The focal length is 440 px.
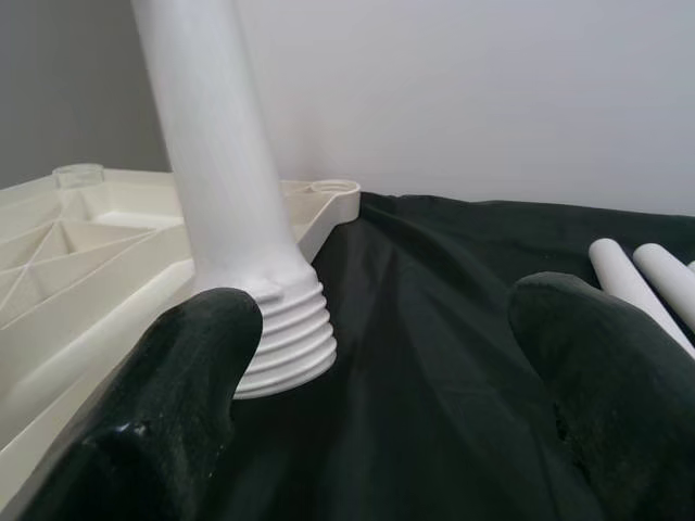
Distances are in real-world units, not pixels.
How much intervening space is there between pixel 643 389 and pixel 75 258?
1.168 ft

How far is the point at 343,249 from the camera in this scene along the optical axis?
0.408 meters

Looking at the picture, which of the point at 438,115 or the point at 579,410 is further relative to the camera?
the point at 438,115

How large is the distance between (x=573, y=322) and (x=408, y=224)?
1.263ft

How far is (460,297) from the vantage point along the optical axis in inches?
12.55

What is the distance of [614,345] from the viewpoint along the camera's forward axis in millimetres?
69

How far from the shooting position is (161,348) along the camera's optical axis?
0.068 metres

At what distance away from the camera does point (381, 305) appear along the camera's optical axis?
0.305m

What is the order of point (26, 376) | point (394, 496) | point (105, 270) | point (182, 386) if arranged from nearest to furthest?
point (182, 386) → point (394, 496) → point (26, 376) → point (105, 270)

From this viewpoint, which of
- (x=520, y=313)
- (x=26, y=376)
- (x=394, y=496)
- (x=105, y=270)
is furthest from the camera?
(x=105, y=270)

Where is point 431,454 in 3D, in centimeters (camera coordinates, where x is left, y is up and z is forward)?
(-3.5, -8.6, 18.5)

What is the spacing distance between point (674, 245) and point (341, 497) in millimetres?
406

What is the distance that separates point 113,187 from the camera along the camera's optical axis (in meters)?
0.491

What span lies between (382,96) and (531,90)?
6.35 inches

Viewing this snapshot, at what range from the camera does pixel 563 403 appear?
0.256 feet

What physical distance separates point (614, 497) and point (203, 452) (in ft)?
0.204

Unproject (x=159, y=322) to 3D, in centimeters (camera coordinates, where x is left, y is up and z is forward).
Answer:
(3.3, -1.2, 7.7)

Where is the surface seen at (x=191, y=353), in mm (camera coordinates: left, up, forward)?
(25, -16, 69)

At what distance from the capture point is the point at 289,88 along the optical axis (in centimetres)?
52.3

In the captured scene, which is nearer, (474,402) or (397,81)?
(474,402)

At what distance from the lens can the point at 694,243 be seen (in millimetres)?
412

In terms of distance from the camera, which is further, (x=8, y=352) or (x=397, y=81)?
(x=397, y=81)

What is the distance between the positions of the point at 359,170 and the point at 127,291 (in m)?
0.316
